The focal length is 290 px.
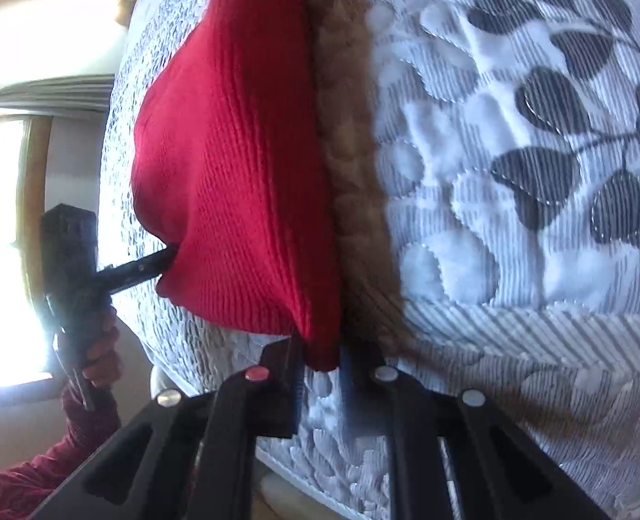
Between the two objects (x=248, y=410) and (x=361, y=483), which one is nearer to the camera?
(x=248, y=410)

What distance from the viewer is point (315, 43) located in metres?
0.09

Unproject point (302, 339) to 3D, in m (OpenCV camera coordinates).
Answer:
(-0.006, 0.028, 0.097)

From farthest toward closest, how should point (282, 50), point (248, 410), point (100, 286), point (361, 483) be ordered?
point (100, 286) > point (361, 483) > point (282, 50) > point (248, 410)

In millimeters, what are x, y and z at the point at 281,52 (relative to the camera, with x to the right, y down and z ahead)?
(-15, -78, 86)

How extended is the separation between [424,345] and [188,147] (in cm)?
14.9

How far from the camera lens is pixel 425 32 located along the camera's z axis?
0.06m

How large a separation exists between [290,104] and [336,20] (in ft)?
0.15

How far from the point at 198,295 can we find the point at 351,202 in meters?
0.11

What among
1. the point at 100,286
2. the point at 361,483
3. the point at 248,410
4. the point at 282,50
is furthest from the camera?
the point at 100,286

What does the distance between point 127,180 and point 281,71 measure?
0.50 meters

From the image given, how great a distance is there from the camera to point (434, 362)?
0.08 meters

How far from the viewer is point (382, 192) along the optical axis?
8.5cm

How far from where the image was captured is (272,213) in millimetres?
92

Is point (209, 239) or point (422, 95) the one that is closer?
point (422, 95)

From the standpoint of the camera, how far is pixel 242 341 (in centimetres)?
17.4

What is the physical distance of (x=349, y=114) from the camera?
8.9cm

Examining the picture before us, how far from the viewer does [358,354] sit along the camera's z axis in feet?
0.28

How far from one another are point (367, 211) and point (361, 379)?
0.169ft

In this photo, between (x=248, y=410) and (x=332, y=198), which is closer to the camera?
(x=248, y=410)

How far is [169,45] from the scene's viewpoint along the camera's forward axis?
32.0 centimetres

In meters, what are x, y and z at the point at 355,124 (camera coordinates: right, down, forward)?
(0.012, -0.045, 0.087)

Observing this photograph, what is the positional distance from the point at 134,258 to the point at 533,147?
51.0 cm
